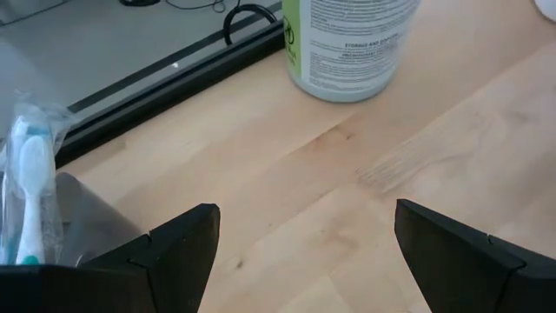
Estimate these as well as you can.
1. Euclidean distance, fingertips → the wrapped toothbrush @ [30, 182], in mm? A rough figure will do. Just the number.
158
